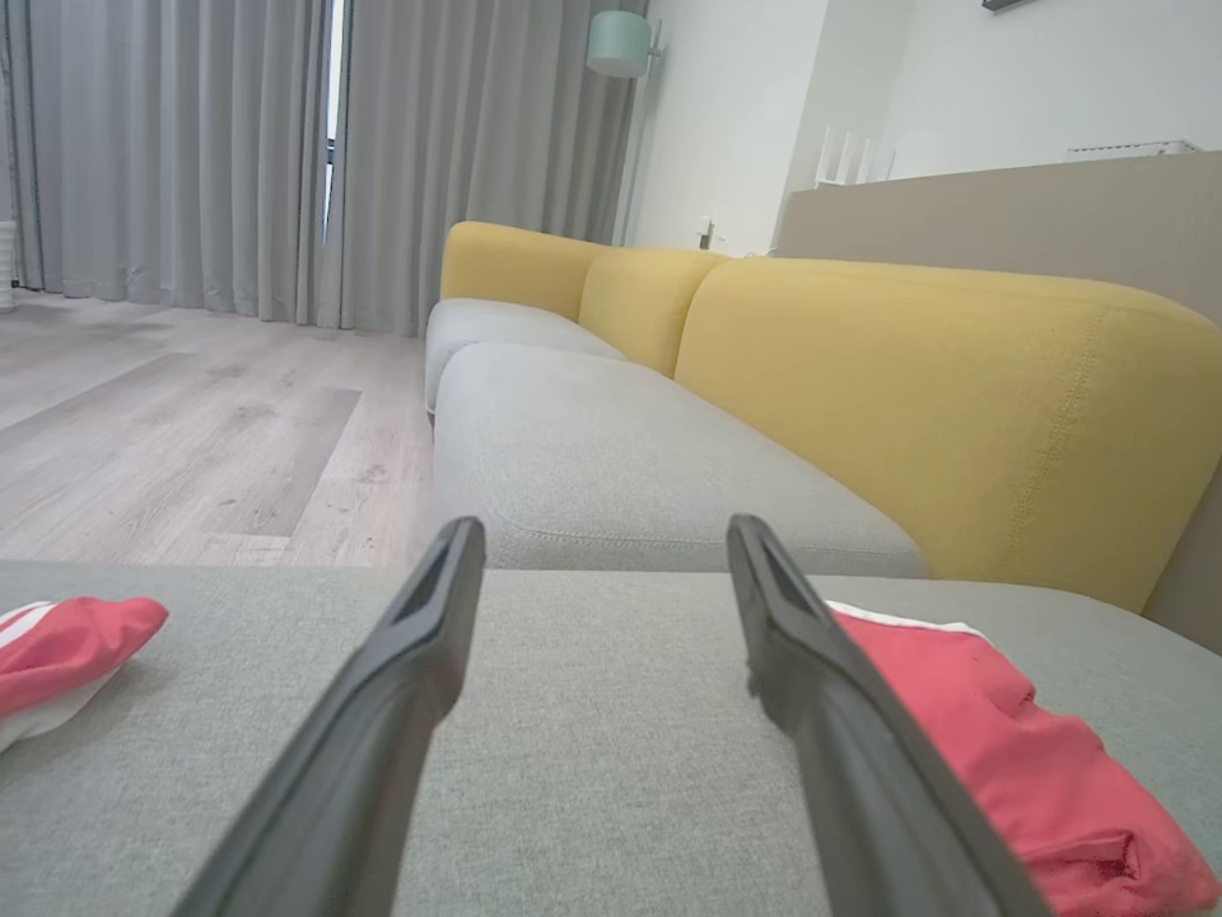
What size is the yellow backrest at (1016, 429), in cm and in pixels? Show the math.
Real size: about 109.7 cm
Endpoints: (675, 371), (1216, 463)
Apparent size = sqrt((1216 - 675)^2 + (463 - 371)^2) = 549 px
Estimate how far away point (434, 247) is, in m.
3.319
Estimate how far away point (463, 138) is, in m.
3.172
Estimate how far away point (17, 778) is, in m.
0.214
